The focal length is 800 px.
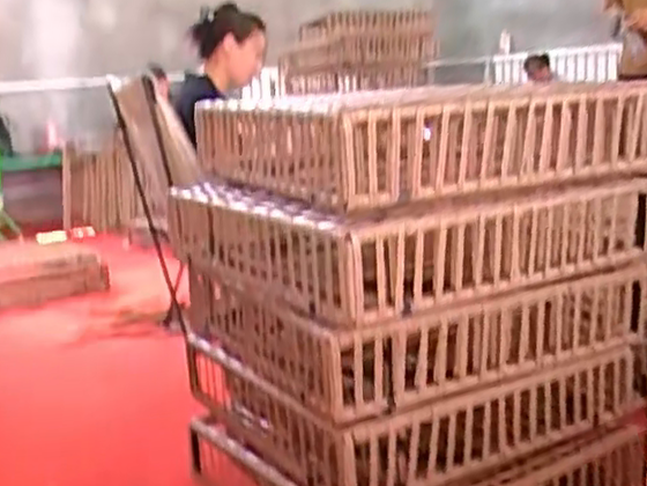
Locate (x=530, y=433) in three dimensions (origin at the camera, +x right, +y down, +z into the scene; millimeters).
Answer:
(355, 325, 1367)

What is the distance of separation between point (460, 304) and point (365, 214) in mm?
212

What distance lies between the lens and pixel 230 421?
1.593 m

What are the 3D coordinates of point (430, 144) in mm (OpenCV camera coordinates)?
(146, -135, 1104)

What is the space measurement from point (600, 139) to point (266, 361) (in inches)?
26.99

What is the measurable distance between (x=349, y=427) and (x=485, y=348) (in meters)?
0.254

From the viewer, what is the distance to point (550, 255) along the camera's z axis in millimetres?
1269

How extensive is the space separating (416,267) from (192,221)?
1.877ft

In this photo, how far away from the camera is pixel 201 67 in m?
2.689

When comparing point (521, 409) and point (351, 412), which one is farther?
point (521, 409)

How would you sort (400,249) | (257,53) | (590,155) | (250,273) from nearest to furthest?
(400,249) < (590,155) < (250,273) < (257,53)

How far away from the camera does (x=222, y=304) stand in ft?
5.339

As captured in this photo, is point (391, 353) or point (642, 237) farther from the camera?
point (642, 237)

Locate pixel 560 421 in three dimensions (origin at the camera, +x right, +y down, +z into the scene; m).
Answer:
(0.409, 0.308, 1.378)

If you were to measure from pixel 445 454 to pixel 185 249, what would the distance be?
2.213 feet

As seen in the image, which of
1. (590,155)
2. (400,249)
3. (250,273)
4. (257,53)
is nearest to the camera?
(400,249)

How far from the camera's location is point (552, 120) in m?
1.192

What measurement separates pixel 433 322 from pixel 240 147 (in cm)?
56.8

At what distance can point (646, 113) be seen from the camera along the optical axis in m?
1.289

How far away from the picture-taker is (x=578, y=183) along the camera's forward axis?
126.6cm

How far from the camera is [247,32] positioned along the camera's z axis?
2560 mm

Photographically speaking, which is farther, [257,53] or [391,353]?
[257,53]

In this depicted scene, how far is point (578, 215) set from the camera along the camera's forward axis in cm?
128.5
